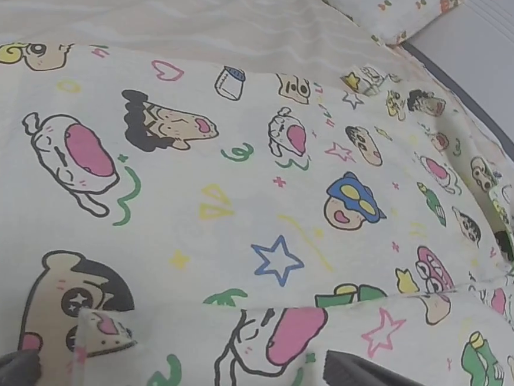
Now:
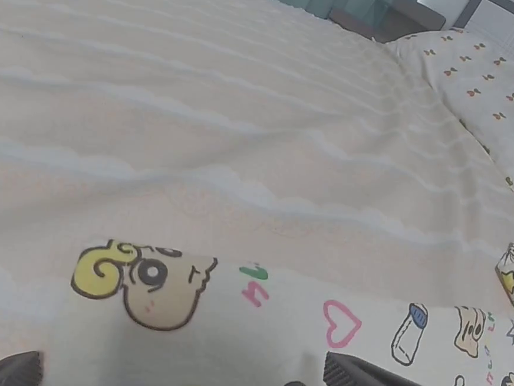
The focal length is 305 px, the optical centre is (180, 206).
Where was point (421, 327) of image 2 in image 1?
[240, 81]
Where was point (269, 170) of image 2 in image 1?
[117, 23]
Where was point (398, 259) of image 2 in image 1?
[225, 57]
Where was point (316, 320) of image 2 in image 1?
[147, 68]
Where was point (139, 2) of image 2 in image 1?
out of view
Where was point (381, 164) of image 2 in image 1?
[215, 17]
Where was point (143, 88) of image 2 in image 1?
[21, 0]
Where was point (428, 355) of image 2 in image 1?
[255, 97]
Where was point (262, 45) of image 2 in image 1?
out of view
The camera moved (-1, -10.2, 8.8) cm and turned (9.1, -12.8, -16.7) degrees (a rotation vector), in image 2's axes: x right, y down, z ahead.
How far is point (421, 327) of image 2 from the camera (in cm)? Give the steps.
In image 1: (240, 81)
Lens distortion: too large to triangulate
Estimated depth: about 13.4 cm
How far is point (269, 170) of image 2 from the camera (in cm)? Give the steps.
In image 1: (117, 23)
Lens distortion: too large to triangulate
Estimated depth: about 18.3 cm
